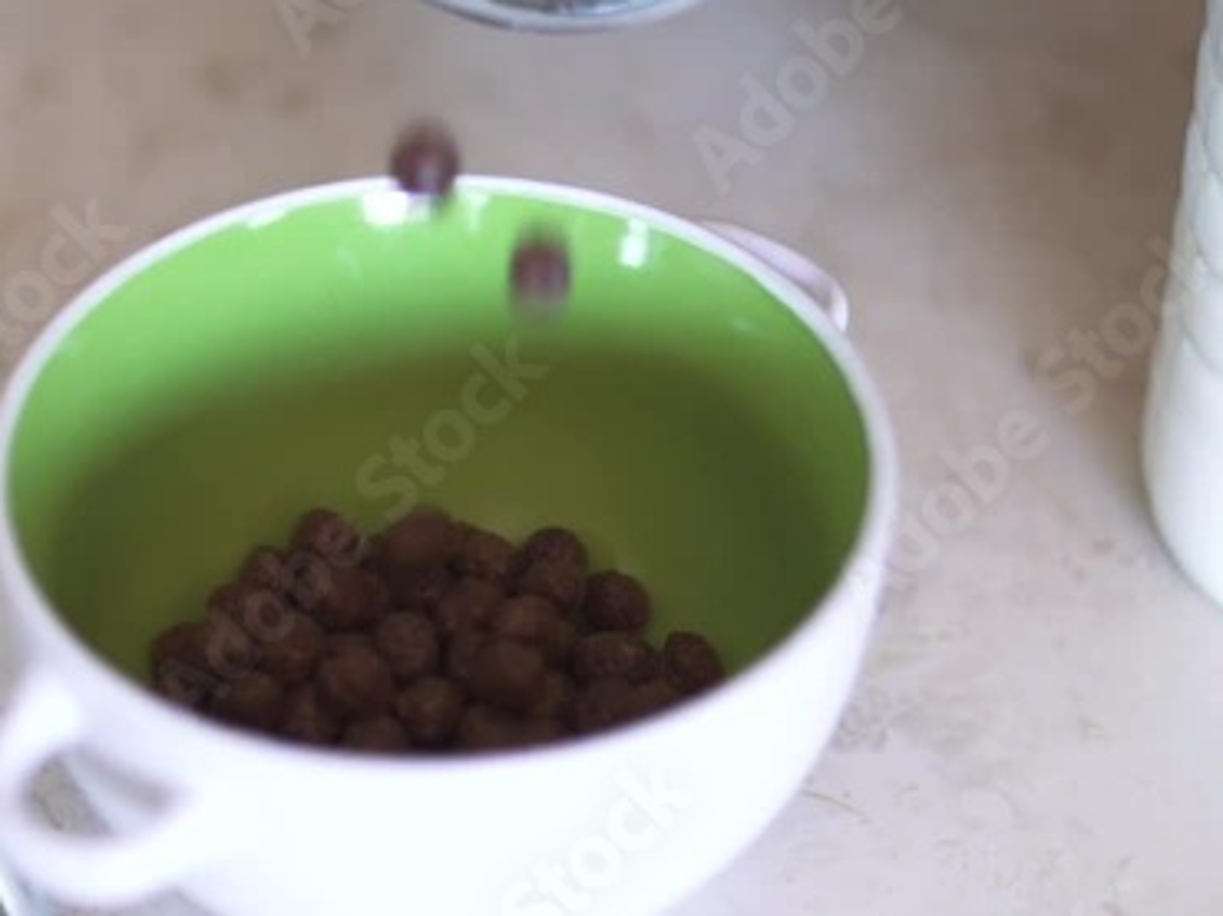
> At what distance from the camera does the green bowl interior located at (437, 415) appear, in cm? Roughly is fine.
49 centimeters
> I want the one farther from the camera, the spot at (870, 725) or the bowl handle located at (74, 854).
the spot at (870, 725)
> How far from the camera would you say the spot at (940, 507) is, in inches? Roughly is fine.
20 inches
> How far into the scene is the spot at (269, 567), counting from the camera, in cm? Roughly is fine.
47 centimeters
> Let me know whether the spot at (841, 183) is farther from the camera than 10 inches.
yes
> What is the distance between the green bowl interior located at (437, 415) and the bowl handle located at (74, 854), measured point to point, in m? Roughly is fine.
0.13 meters
